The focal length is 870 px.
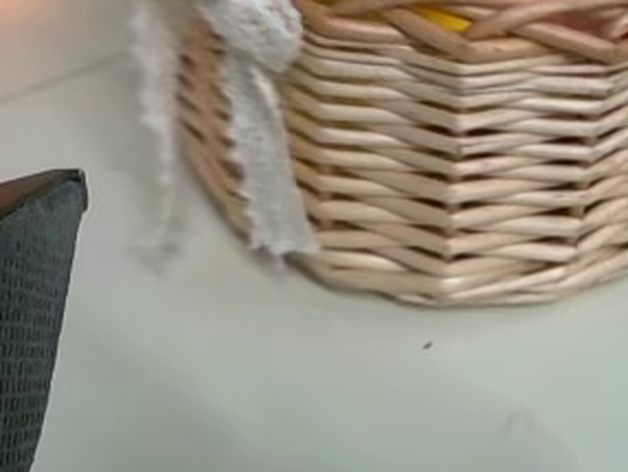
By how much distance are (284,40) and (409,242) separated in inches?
2.74

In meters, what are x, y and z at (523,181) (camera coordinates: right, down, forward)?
(0.053, -0.014, 0.222)

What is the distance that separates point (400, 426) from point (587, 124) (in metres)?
0.09

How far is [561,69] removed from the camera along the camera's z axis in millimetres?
199

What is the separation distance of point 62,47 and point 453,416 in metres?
0.23

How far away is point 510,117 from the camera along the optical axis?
0.679 ft

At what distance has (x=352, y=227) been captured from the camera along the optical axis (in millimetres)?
241

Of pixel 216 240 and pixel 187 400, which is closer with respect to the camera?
pixel 187 400

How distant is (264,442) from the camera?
22.9 centimetres

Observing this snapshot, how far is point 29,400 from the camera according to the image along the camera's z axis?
8.6 centimetres

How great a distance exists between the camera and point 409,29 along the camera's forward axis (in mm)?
197

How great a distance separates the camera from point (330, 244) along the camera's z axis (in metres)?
0.24

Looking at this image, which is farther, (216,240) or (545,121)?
(216,240)

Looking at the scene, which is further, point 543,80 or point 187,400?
point 187,400

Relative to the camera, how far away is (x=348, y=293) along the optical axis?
26.5cm

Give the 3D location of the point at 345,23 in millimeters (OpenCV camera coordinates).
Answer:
(7, -50, 198)

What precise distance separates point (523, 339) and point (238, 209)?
9.2 centimetres

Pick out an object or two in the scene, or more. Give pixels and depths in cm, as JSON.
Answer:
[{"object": "basket", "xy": [517, 181], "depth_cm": 22.2}]
